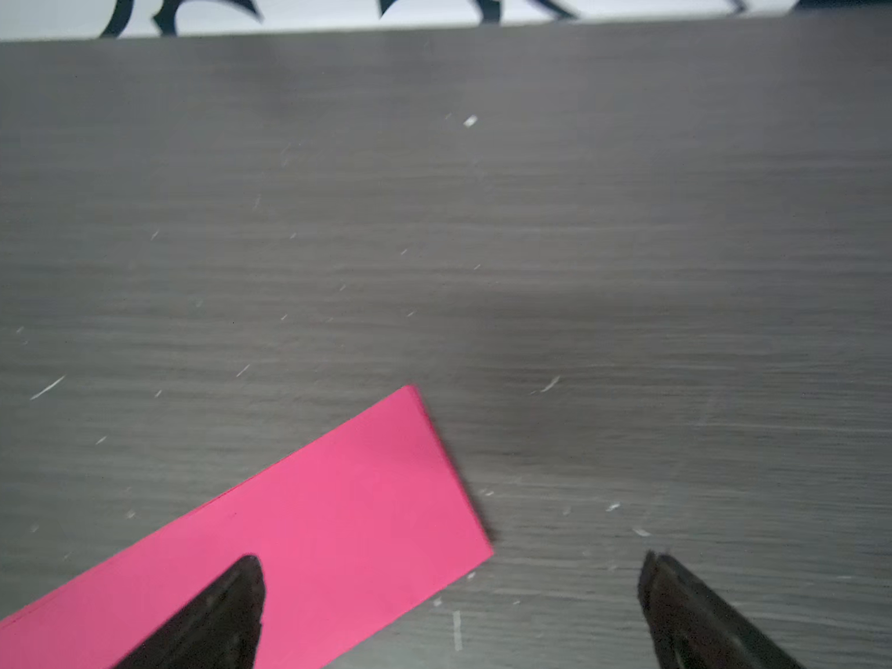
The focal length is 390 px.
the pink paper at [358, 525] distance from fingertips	14.9 cm
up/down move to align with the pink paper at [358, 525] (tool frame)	9.6 cm down
